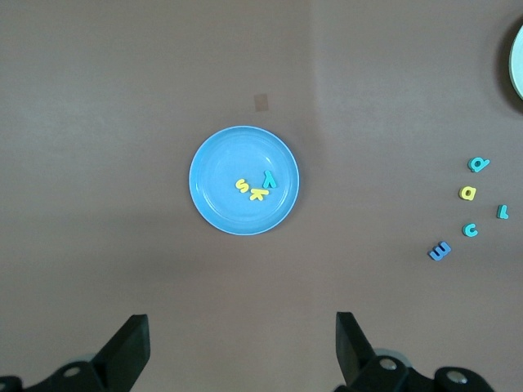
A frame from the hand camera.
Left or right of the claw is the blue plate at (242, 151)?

Left

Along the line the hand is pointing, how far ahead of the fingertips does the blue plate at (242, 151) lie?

428 mm

